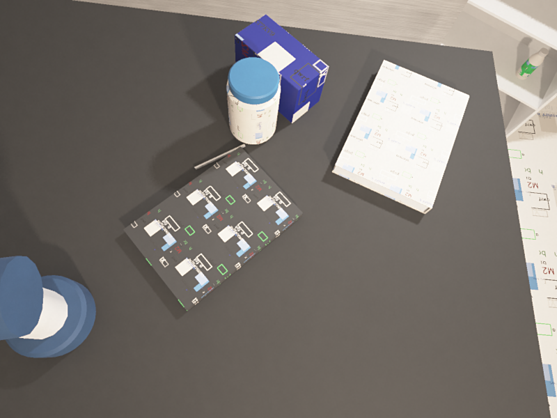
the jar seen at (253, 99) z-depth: 45 centimetres.
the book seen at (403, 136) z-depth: 54 centimetres.
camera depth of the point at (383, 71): 58 centimetres.
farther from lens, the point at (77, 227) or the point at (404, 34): The point at (404, 34).
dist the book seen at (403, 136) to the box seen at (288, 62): 19 centimetres.
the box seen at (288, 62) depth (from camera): 50 centimetres.
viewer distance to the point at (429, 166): 53 centimetres.
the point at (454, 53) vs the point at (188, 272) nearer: The point at (188, 272).
